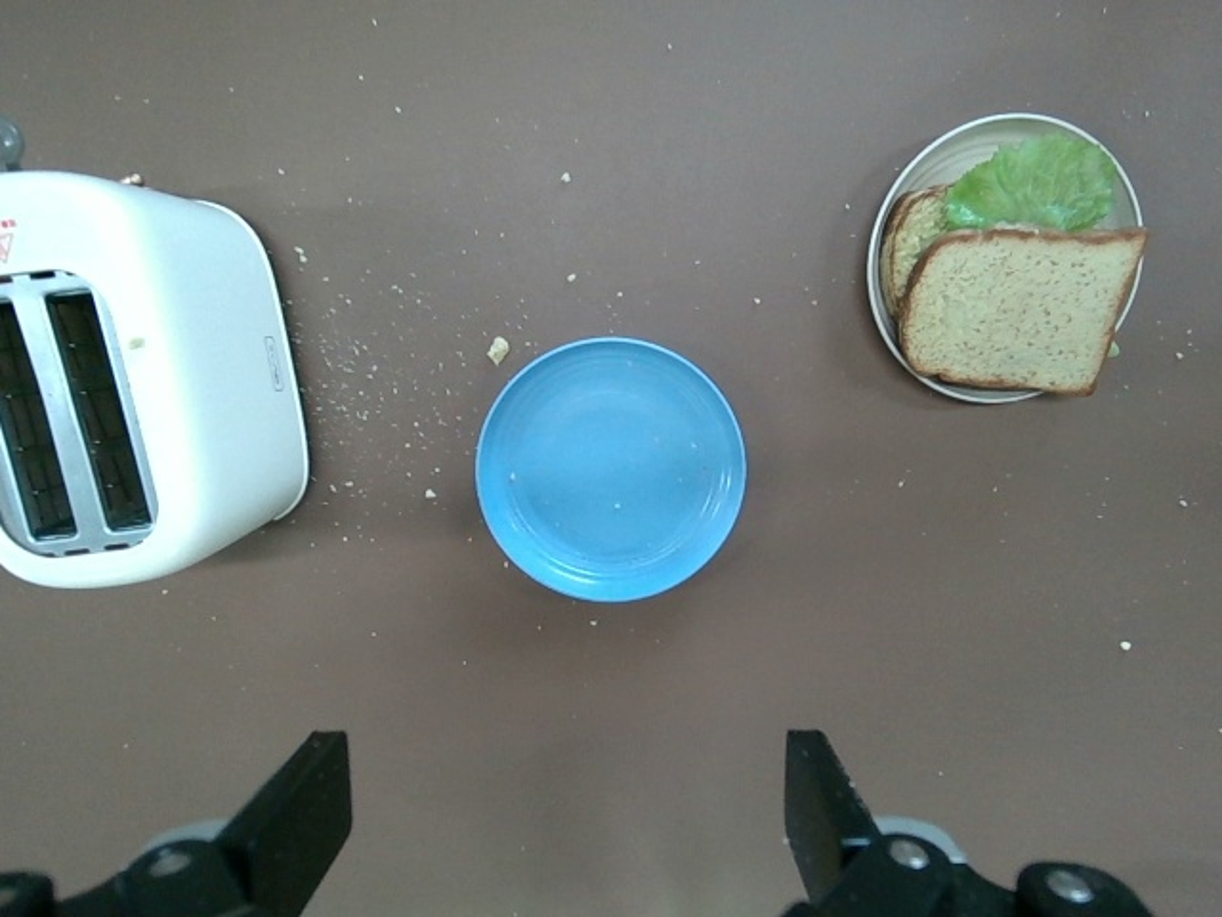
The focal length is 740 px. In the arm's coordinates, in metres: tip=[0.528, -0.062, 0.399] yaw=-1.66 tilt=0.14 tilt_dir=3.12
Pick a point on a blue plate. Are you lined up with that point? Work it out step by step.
Blue plate: at (613, 457)
Spot straight below the gripper: (598, 428)
Offset right in the image ~ 0.011 m
Offset up in the image ~ -0.023 m
Image right, in the arm's axes = (cos(yaw), sin(yaw)) = (cos(-1.66), sin(-1.66)) = (-0.089, -0.996)
Image up, in the arm's axes = (-sin(yaw), cos(yaw)) = (0.996, -0.089)
Move = offset right * image right + offset up * image up = 0.011 * (-0.089, -0.996) + (-0.023) * (0.996, -0.089) = (-0.024, -0.009) m
Target = tip + move = (0.528, -0.062) + (-0.024, -0.009) = (0.504, -0.071) m
Length of the move = sqrt((-0.024)**2 + (-0.009)**2) = 0.026 m
Lined up (within 0.02 m)? 0.026 >= 0.02, so no
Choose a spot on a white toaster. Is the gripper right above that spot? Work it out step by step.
White toaster: at (155, 425)
Spot straight below the gripper: (598, 428)
Offset right in the image ~ -0.231 m
Offset up in the image ~ 0.035 m
Image right, in the arm's axes = (cos(yaw), sin(yaw)) = (cos(-1.66), sin(-1.66)) = (-0.089, -0.996)
Image up, in the arm's axes = (-sin(yaw), cos(yaw)) = (0.996, -0.089)
Move = offset right * image right + offset up * image up = -0.231 * (-0.089, -0.996) + 0.035 * (0.996, -0.089) = (0.055, 0.227) m
Target = tip + move = (0.528, -0.062) + (0.055, 0.227) = (0.583, 0.165) m
Length of the move = sqrt(0.055**2 + 0.227**2) = 0.234 m
Lined up (within 0.02 m)? 0.234 >= 0.02, so no
